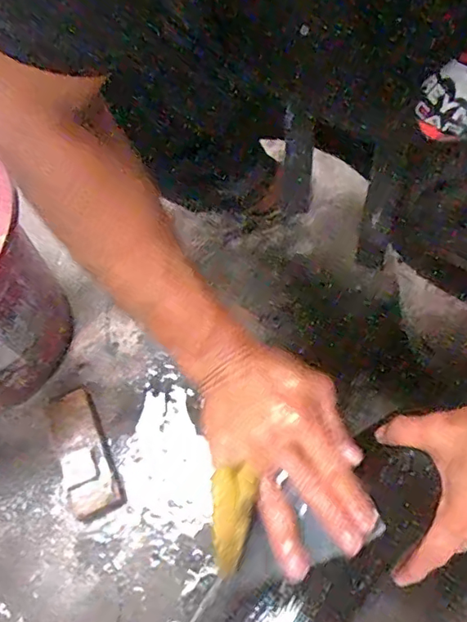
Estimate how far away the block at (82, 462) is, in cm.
55.1
